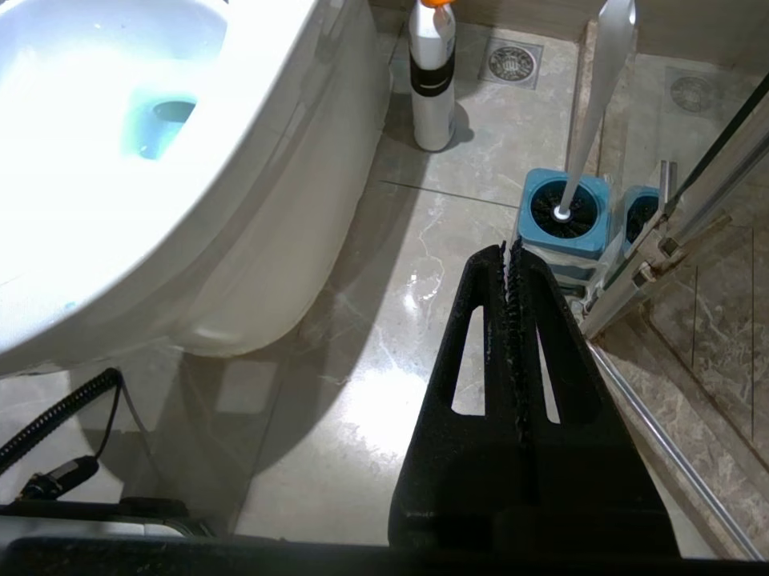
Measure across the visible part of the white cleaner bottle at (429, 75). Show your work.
True span: about 5.6 cm
Endpoints: (410, 75), (452, 75)
Span in pixels = 452 - 410 = 42 px
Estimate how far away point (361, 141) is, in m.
0.758
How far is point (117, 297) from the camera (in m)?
0.320
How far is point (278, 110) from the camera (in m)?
0.391
